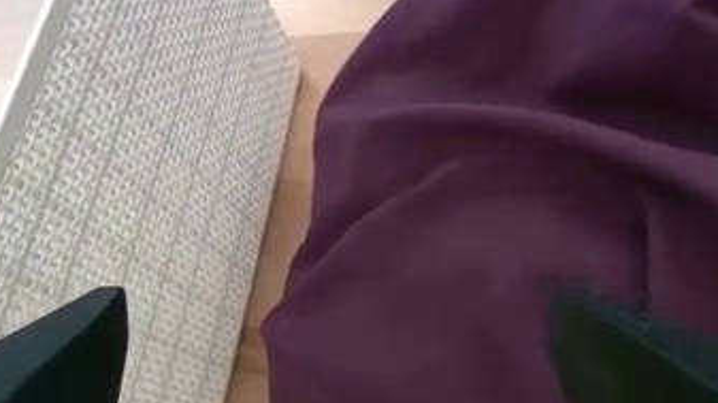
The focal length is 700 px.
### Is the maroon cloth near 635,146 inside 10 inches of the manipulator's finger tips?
Yes

